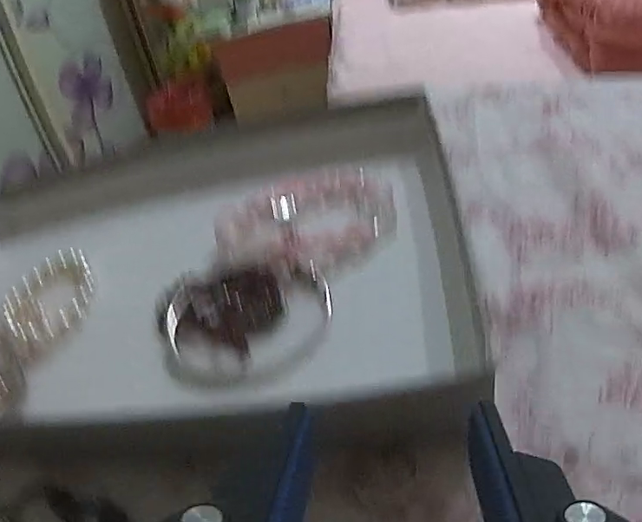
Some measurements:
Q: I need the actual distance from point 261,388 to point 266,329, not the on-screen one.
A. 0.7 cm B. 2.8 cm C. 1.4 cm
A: B. 2.8 cm
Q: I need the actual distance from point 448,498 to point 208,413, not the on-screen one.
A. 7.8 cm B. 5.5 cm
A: A. 7.8 cm
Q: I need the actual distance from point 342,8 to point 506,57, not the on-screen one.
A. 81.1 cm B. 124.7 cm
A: A. 81.1 cm
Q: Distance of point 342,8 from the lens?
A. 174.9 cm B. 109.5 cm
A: A. 174.9 cm
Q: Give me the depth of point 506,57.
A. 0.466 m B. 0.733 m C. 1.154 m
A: C. 1.154 m
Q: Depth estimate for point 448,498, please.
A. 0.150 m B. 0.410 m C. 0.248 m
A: A. 0.150 m
